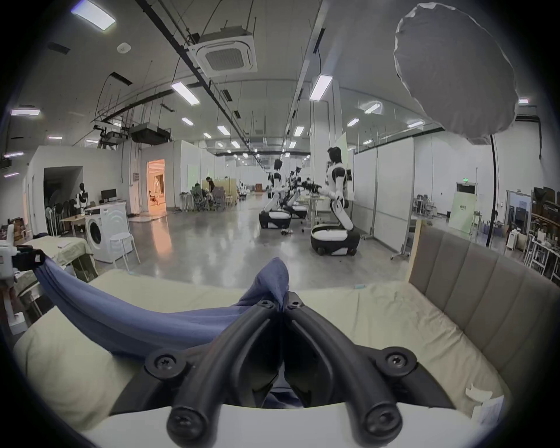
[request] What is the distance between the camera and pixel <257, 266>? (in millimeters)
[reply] That's 2089 mm.
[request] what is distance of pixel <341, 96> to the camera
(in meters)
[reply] Approximately 5.398 m.
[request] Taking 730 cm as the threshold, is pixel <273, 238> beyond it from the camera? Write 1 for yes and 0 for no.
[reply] 0
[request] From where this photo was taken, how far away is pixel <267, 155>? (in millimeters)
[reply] That's 7729 mm.
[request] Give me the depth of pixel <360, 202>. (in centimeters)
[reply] Pixel <360, 202> sits about 352.6 cm away.
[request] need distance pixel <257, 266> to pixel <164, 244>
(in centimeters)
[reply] Around 200.7 cm, point to point.
